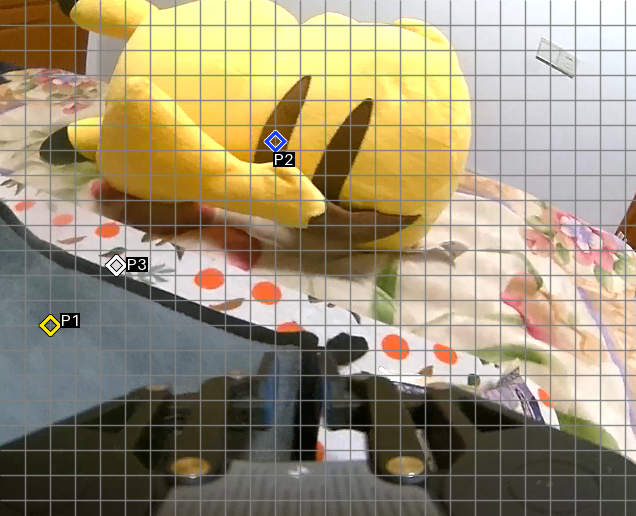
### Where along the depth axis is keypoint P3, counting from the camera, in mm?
235

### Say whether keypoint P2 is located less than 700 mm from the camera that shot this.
Yes

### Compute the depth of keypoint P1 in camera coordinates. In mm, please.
166

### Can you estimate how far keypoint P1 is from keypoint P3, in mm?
77

